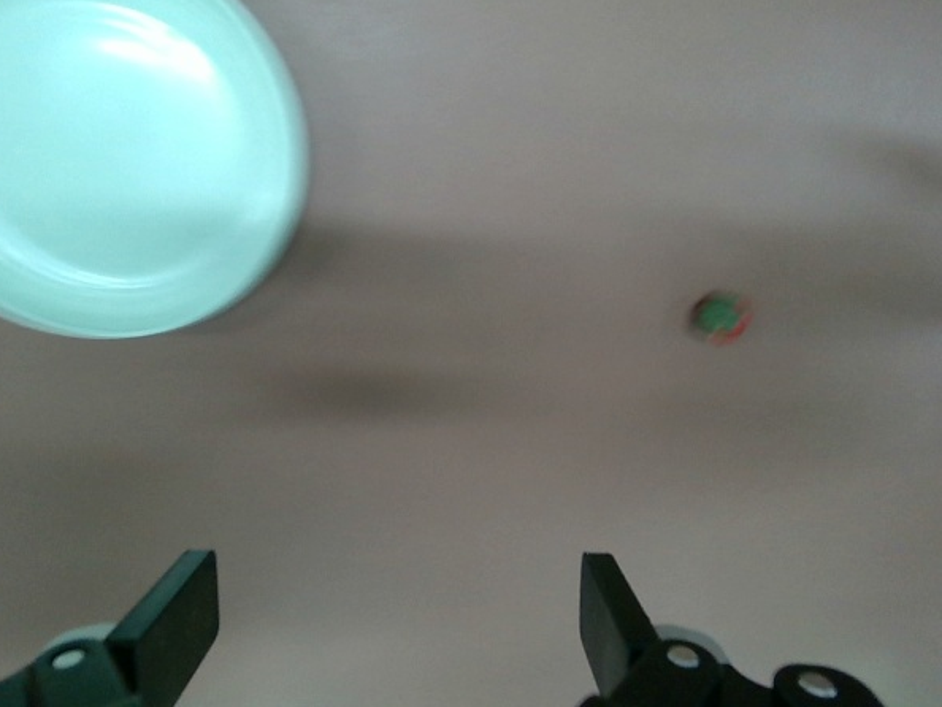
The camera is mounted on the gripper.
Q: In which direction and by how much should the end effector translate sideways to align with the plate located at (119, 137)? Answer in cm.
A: Left: 15.6 centimeters.
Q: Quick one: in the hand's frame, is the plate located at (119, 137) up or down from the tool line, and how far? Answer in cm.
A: Up: 15.0 centimeters.
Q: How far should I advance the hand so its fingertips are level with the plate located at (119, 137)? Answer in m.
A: 0.167 meters.
